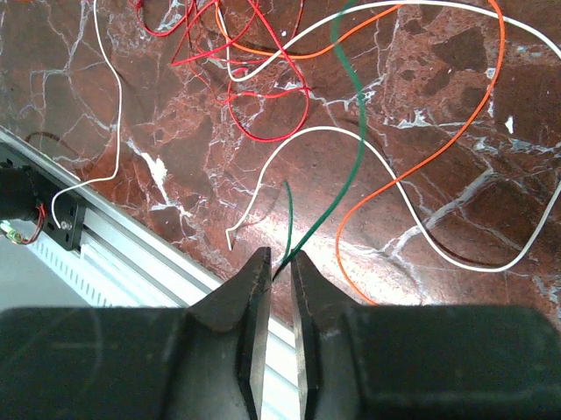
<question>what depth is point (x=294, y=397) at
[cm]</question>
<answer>27.6</answer>
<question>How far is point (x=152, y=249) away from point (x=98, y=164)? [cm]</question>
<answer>11.9</answer>
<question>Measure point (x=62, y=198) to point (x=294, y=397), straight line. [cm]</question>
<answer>33.1</answer>
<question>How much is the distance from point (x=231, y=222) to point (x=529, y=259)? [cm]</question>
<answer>20.8</answer>
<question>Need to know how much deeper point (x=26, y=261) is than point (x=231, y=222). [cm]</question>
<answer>17.2</answer>
